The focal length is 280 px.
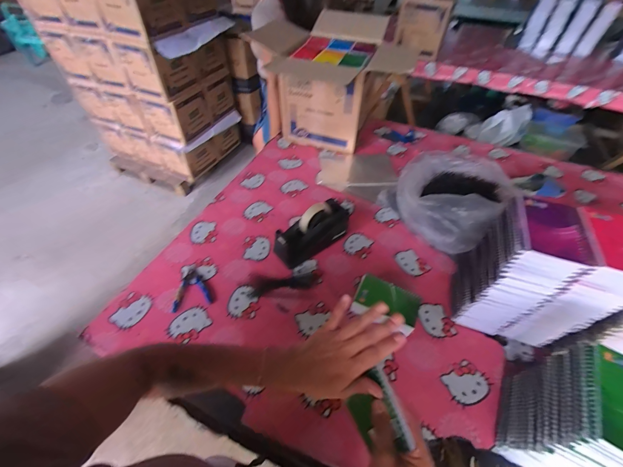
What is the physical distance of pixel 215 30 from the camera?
6.236 feet

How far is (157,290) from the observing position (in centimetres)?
67.5

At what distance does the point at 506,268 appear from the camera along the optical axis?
0.461 metres

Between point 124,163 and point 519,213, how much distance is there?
2.814 meters

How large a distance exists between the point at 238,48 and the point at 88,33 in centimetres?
102.6

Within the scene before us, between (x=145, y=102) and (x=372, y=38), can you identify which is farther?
(x=145, y=102)

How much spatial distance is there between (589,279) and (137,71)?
2.176 meters

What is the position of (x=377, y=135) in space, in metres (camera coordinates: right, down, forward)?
(0.282, -0.420, 1.200)

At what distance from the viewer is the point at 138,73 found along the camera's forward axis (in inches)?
66.60

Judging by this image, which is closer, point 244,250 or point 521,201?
point 521,201

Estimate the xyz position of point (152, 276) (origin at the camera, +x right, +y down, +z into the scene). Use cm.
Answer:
(-39.8, 10.8, 69.8)

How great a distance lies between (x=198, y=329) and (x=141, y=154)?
217.7 centimetres

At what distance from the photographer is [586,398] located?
0.353 m

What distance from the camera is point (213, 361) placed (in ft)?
1.284

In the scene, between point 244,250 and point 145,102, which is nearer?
point 244,250

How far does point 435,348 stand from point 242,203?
0.662m

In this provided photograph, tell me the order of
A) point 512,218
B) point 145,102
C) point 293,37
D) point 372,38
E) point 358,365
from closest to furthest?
point 358,365
point 512,218
point 372,38
point 293,37
point 145,102

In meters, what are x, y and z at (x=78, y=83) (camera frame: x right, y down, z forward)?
(-1.682, -1.088, 2.020)

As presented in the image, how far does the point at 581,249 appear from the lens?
0.425 metres

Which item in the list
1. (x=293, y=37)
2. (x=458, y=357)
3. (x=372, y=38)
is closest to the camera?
(x=458, y=357)

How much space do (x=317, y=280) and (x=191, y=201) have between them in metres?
1.923

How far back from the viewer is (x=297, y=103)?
104.2 centimetres

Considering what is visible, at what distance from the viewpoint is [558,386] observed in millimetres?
402
